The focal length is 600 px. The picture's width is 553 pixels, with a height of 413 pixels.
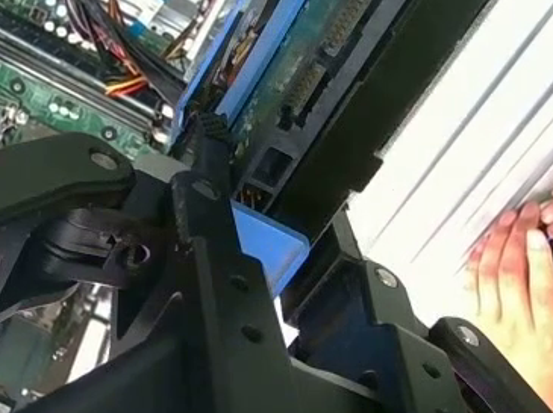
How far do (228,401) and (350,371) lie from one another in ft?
0.148

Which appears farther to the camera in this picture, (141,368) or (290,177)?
(290,177)

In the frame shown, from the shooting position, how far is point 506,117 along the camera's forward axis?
1.571 ft

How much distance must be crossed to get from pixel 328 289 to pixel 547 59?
1.306 ft

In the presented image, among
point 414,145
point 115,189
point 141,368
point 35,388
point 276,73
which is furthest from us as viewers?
point 414,145

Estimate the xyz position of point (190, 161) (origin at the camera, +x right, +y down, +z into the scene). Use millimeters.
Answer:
(-20, -11, 139)

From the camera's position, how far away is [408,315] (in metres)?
0.120

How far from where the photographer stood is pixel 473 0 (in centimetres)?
10.7

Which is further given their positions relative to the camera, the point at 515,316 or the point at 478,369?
the point at 515,316

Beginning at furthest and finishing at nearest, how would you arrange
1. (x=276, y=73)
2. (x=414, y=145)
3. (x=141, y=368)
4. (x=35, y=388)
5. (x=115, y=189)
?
(x=414, y=145) > (x=35, y=388) > (x=276, y=73) > (x=115, y=189) > (x=141, y=368)

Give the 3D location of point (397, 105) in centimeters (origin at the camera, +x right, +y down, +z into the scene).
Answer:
(2.3, -1.9, 11.7)

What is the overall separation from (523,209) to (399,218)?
0.320 ft

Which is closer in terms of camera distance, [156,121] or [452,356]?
[452,356]

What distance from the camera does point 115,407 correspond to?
6.8 centimetres

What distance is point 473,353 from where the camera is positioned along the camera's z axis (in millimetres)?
116

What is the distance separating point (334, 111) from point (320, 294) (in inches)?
1.62

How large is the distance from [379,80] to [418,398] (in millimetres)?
58

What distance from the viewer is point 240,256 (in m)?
0.098

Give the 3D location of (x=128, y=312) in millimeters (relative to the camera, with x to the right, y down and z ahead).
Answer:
(-28, 20, 111)

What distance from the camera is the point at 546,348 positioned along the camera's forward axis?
49.9cm

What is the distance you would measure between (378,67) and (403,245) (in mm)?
427

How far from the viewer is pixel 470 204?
1.678 ft

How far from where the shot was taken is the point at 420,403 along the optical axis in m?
0.085
